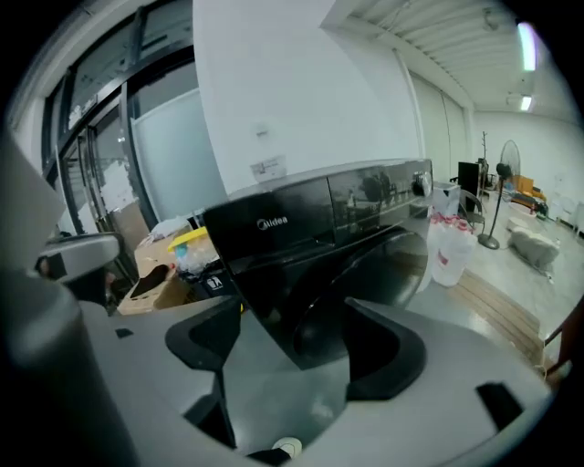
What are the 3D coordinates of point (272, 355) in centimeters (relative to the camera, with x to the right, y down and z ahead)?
(-12.1, 71.4, 63.0)

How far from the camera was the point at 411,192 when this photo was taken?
262 millimetres

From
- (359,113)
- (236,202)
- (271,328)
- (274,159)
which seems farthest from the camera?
(359,113)

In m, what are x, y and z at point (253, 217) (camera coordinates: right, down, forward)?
(-0.060, -0.021, 0.201)

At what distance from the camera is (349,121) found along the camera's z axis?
97.9cm

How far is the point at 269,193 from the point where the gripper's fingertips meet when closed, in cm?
14.2

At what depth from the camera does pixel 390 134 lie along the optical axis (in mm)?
1112

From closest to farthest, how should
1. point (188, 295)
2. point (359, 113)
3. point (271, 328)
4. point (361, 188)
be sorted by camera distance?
point (361, 188) → point (271, 328) → point (188, 295) → point (359, 113)

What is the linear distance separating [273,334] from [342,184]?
15.22 inches

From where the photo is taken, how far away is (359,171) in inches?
8.31

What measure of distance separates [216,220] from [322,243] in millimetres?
179

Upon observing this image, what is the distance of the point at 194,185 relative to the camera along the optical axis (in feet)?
3.77

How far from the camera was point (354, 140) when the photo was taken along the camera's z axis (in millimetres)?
1053

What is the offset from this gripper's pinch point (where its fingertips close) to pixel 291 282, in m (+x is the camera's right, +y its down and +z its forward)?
(0.003, 0.044, 0.148)

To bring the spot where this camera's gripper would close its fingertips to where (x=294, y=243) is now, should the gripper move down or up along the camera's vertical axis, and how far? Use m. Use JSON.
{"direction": "up", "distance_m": 0.034}

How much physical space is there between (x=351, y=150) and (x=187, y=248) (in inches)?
57.85

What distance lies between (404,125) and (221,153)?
1988 mm

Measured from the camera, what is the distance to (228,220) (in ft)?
0.64

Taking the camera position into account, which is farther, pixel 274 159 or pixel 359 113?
pixel 359 113

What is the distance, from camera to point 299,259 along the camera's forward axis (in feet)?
0.79

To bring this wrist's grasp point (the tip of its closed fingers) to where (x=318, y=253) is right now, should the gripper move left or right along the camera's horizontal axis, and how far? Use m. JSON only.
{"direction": "right", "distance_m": 0.051}

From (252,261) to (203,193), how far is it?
1.35 meters

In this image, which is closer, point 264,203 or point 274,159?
point 264,203

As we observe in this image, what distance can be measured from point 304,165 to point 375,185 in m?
0.93

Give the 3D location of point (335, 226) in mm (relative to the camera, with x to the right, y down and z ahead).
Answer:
(73, -9, 234)

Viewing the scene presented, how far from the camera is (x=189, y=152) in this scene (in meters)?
1.03

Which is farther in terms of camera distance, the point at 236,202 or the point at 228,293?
the point at 228,293
